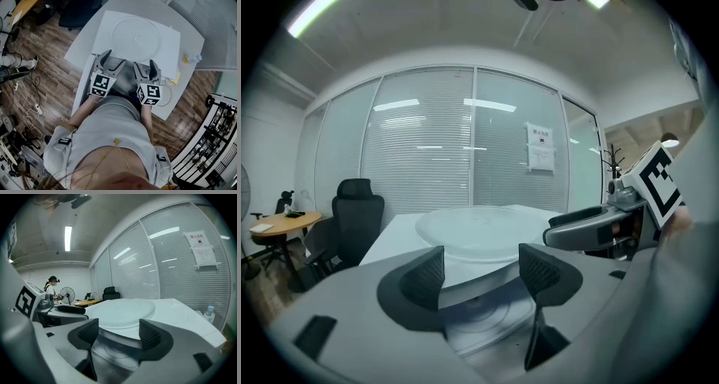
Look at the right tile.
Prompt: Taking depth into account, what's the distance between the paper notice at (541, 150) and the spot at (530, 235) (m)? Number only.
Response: 1.057

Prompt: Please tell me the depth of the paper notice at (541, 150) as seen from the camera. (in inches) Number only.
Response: 38.4

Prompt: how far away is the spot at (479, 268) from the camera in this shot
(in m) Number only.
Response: 0.097

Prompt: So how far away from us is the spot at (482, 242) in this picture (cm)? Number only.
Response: 15.0

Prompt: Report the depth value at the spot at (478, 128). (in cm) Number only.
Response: 88.4

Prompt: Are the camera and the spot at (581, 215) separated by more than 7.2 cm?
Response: yes

